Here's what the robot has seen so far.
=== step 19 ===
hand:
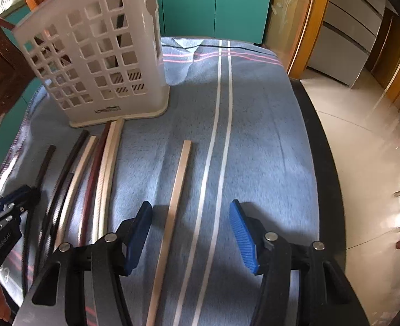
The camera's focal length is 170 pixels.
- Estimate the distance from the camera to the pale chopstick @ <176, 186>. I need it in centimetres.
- 12.8 cm
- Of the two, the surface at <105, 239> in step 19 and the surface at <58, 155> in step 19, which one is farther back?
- The surface at <58, 155> in step 19
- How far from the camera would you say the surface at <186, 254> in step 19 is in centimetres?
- 10.6 cm
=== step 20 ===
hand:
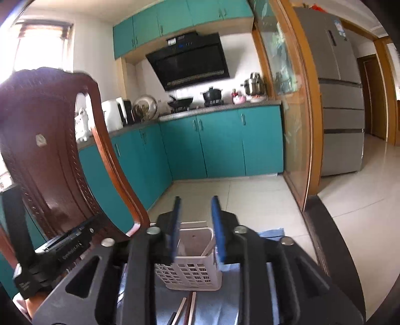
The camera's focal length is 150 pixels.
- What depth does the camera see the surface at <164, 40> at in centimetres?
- 139.0 cm
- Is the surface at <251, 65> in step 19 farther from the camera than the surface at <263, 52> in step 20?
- No
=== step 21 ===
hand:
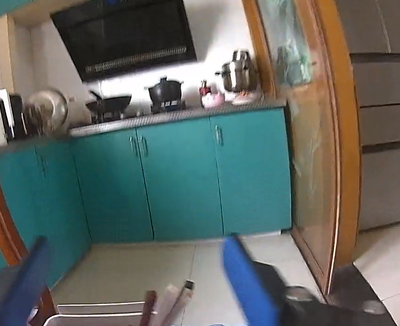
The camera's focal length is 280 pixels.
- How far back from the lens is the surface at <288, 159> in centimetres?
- 152.6 cm
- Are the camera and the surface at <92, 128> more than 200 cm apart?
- No
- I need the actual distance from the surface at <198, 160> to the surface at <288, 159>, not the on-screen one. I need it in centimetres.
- 50.2 cm
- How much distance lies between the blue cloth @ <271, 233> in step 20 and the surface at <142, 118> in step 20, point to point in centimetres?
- 162.8 cm
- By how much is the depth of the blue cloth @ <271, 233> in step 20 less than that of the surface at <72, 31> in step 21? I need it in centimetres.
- 141.6 cm
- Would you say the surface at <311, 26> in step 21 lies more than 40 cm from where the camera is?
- Yes
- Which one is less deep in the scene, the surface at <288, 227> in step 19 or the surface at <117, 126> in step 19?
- The surface at <288, 227> in step 19
